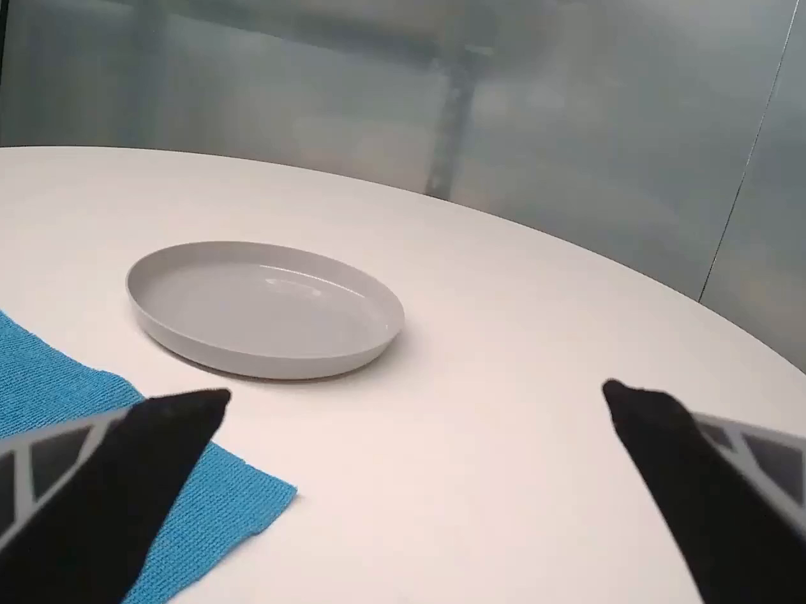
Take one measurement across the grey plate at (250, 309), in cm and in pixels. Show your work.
True span ~ 17.8 cm
Opposite edges: (129, 294), (400, 328)
Apparent span = sqrt((400 - 129)**2 + (328 - 294)**2) = 273 px
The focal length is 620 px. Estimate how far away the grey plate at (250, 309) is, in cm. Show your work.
Distance = focal length * true span / apparent span = 620 * 17.8 / 273 = 40.4 cm
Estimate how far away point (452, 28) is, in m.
0.97
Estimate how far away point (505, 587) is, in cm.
24.0
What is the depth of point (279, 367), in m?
0.34
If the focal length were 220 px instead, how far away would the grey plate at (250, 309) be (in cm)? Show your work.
Distance = focal length * true span / apparent span = 220 * 17.8 / 273 = 14.3 cm
